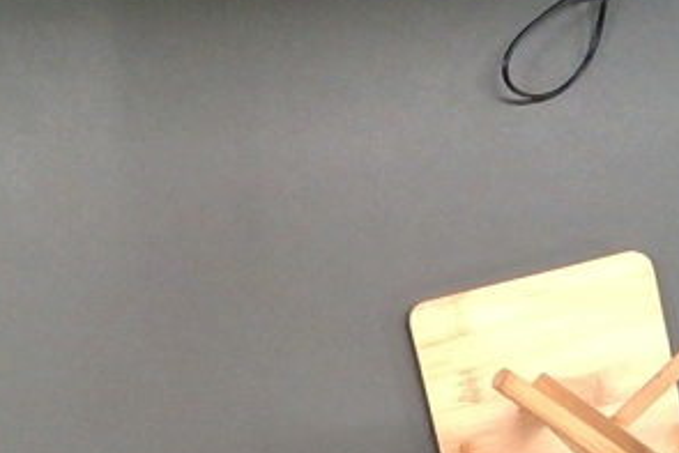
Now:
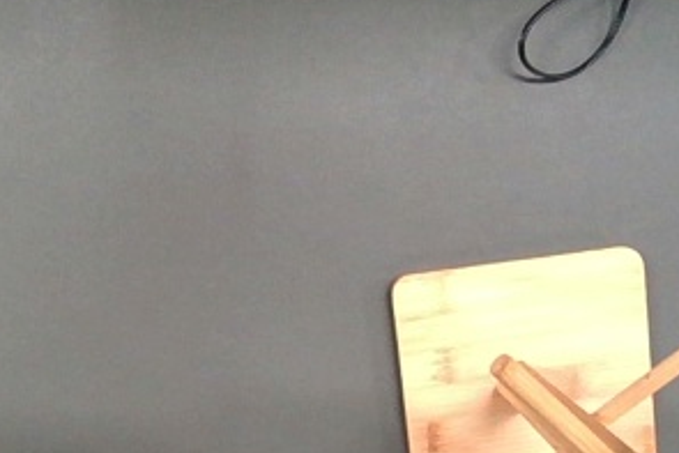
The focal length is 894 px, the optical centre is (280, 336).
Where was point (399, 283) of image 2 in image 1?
[415, 311]
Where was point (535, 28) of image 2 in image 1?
[517, 52]
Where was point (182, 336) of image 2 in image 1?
[214, 384]
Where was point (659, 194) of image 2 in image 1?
[659, 196]
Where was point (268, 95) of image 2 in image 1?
[269, 147]
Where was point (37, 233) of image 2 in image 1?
[67, 301]
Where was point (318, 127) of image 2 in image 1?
[321, 171]
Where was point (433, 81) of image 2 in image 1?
[425, 115]
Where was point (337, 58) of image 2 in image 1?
[331, 104]
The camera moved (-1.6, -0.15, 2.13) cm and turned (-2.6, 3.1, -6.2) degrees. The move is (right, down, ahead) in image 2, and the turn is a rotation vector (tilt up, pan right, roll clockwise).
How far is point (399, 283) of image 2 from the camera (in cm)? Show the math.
In image 1: (415, 311)
Lens distortion: small
Without the rotation = (415, 311) rotated by (2.6, -3.1, 6.2) degrees = (370, 283)
Disparity in x = 370 − 399 = -29 px
Pixels from centre = 370 − 280 = 90 px
Depth = (focal length × move right − pixels from centre × move ahead) ÷ disparity = (894 × (-1.6) − 90 × 2.13) ÷ (-29) = (-1430.4 − 191.7) ÷ (-29) = -1622.1 ÷ (-29) = 55.9 cm
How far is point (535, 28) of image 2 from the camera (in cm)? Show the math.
In image 1: (517, 52)
Lens distortion: small
Without the rotation = (517, 52) rotated by (2.6, -3.1, 6.2) degrees = (500, 36)
Disparity in x = 500 − 535 = -35 px
Pixels from centre = 500 − 280 = 220 px
Depth = (focal length × move right − pixels from centre × move ahead) ÷ disparity = (894 × (-1.6) − 220 × 2.13) ÷ (-35) = (-1430.4 − 468.6) ÷ (-35) = -1899 ÷ (-35) = 54.3 cm
